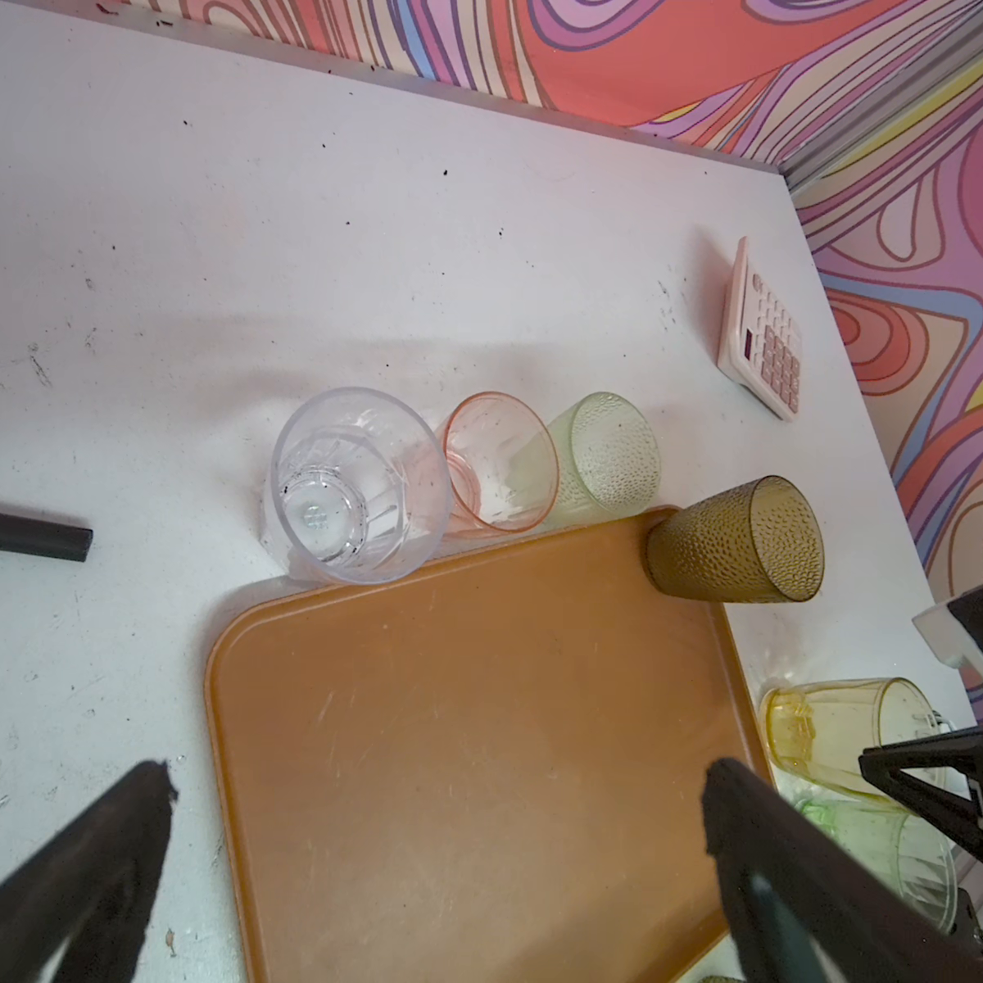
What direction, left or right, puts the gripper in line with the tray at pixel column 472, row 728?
right
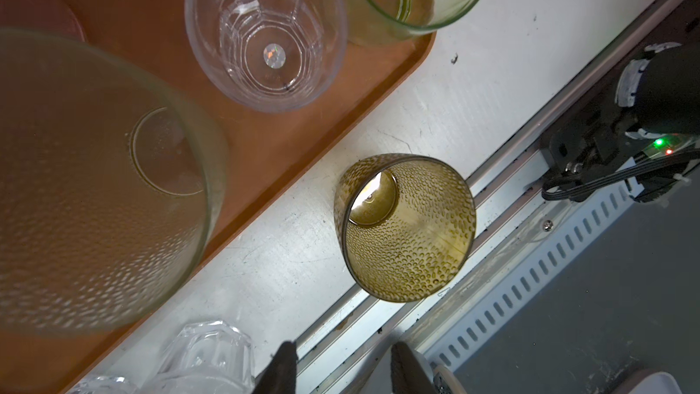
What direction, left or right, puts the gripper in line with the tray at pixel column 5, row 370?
left
